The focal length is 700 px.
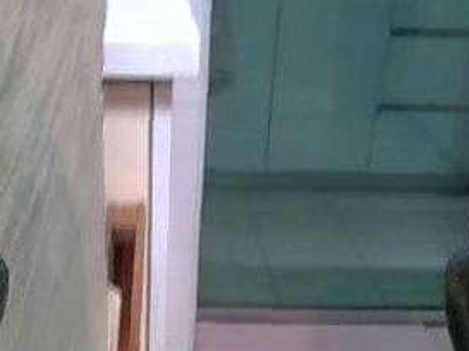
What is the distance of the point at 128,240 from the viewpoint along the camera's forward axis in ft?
2.256

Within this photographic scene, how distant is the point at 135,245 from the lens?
2.290 feet

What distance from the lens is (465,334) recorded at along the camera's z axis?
0.324 feet

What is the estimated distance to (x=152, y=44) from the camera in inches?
25.29

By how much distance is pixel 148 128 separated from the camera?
69.2cm

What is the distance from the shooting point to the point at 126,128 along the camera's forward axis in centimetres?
68.6
